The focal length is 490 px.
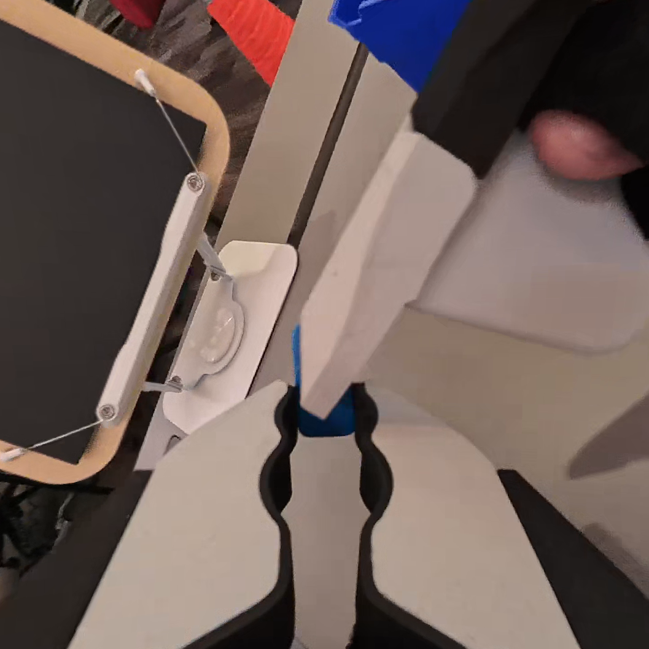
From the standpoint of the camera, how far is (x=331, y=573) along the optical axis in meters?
0.336

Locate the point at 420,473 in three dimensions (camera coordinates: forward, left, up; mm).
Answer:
(89, -18, -29)

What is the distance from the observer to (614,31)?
0.083 m

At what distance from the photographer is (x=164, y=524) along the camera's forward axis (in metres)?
0.077

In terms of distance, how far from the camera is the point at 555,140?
0.285ft

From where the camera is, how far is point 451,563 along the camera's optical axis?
2.72 inches

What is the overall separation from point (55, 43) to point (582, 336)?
0.448m

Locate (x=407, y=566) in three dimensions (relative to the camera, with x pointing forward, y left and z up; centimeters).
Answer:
(6.8, -1.3, -3.7)

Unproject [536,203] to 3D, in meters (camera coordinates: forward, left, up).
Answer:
(0.094, -0.038, 0.020)

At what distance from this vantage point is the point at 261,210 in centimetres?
60.5

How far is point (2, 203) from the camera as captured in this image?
1.300ft

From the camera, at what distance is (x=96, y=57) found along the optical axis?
0.420 meters

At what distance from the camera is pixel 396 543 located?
0.073 meters
